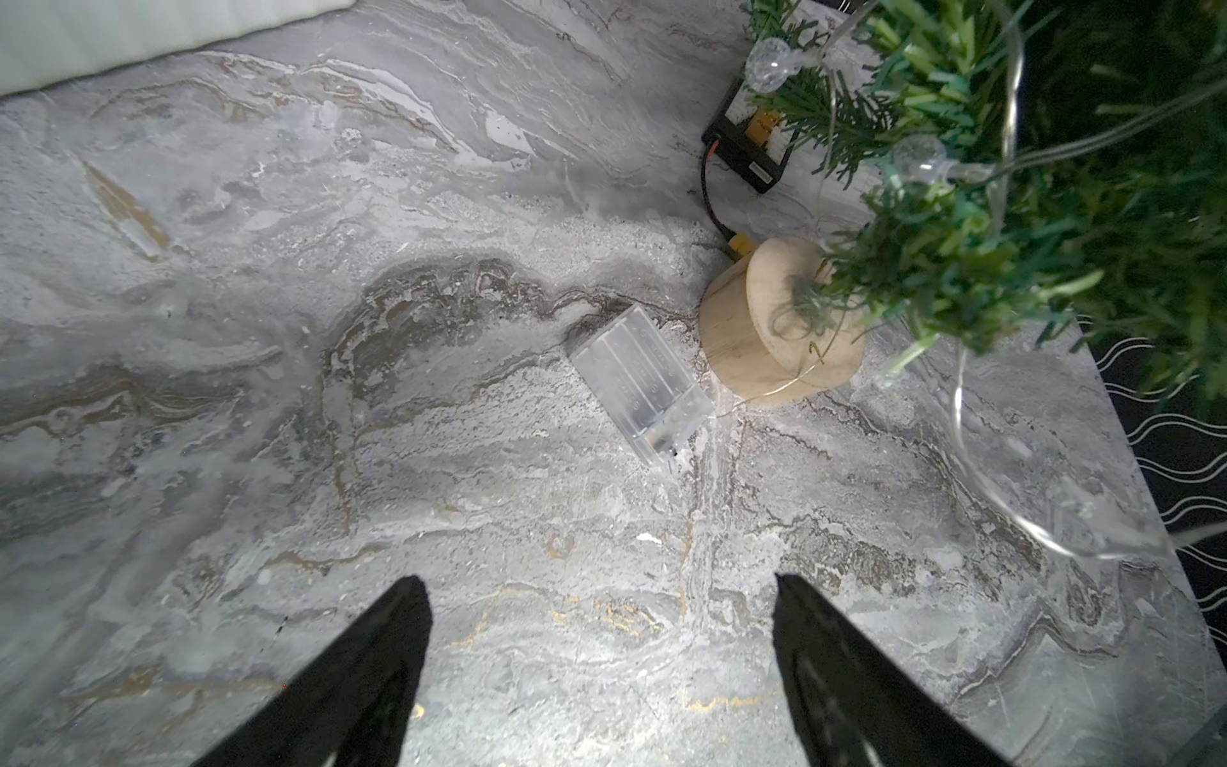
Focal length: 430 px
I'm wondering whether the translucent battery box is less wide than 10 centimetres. Yep.
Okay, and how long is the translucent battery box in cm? 7.6
